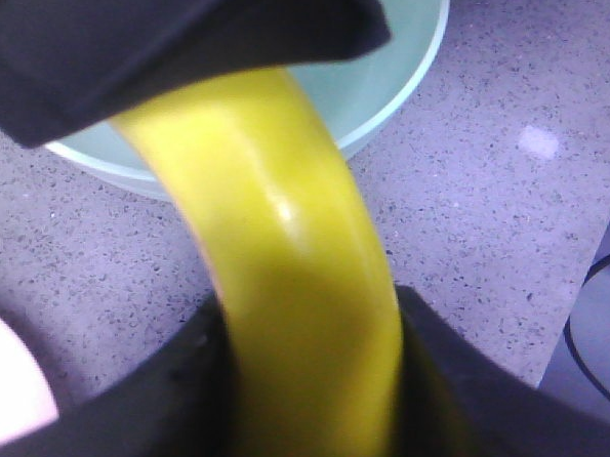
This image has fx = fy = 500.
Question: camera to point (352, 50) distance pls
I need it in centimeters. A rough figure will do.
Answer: 10 cm

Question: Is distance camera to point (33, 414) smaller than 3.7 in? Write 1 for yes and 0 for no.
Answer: 0

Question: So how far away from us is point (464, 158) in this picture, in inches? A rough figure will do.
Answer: 11 in

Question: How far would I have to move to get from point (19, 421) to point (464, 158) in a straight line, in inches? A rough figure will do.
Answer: 10 in

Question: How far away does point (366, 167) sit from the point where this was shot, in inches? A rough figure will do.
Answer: 11 in

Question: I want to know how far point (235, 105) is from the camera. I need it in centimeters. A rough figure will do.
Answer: 9 cm

